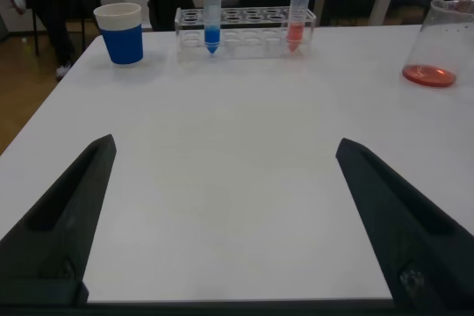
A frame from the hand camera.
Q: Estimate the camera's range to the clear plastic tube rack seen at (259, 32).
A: 61.2 centimeters
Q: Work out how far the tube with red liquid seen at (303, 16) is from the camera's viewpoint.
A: 46.9 centimeters
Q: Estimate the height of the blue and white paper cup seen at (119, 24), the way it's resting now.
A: 9.0 centimeters
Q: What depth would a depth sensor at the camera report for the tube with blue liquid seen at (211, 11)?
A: 46.4 centimeters
